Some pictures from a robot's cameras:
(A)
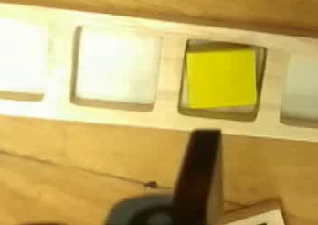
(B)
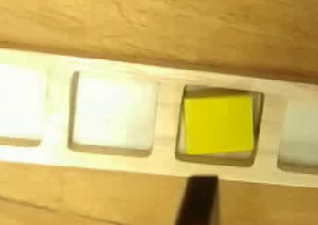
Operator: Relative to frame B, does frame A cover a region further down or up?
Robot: down
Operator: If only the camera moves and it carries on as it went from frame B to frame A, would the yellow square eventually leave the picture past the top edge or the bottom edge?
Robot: the top edge
